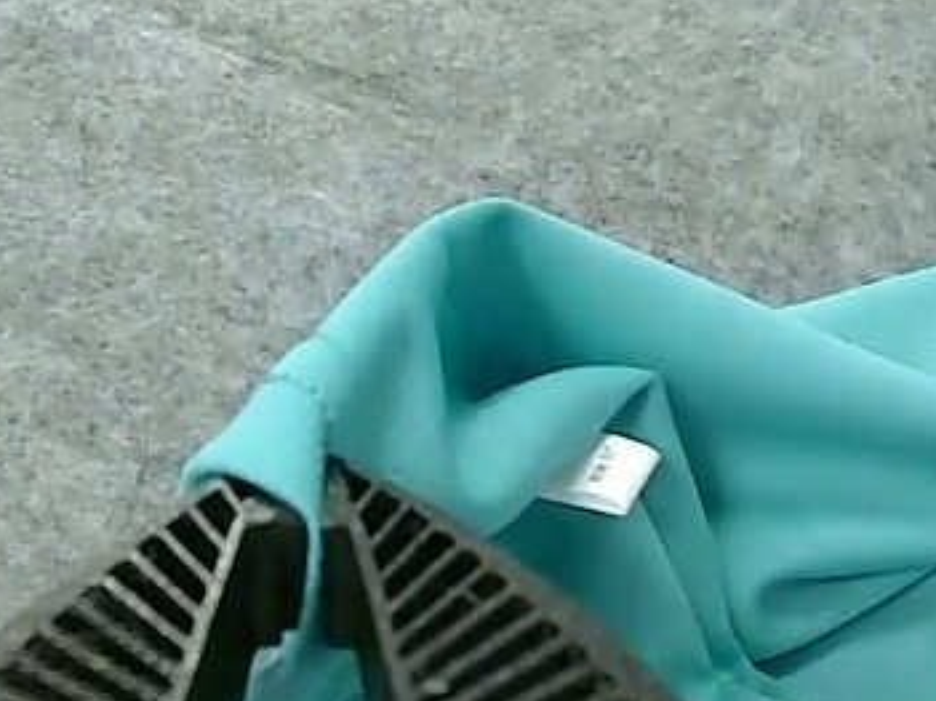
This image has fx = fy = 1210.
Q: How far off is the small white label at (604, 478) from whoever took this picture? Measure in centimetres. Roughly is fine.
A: 17cm
